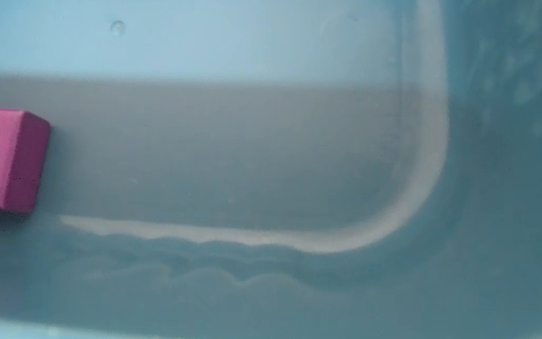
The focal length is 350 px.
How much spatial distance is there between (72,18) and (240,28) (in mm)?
63

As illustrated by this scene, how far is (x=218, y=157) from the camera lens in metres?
0.113

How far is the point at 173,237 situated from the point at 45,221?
0.044 meters

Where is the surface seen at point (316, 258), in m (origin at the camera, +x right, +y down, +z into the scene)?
(0.012, 0.024, 0.105)

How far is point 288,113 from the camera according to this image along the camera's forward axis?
115 mm

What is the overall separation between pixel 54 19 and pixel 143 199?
0.241ft

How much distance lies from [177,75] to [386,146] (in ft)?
0.236

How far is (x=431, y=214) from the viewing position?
0.351 feet

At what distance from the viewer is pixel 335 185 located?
111 millimetres

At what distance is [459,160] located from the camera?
11.0 cm

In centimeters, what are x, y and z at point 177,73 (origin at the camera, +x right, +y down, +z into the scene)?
(-3.3, -3.1, 11.9)

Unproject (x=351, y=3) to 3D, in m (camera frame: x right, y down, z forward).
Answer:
(0.027, -0.053, 0.121)

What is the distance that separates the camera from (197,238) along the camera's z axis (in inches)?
4.26

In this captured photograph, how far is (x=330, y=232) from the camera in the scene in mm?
108

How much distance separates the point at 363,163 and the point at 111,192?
0.267 feet

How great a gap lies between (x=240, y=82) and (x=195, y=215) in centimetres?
4.4

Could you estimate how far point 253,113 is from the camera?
11.6cm

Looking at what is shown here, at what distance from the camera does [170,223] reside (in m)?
0.110
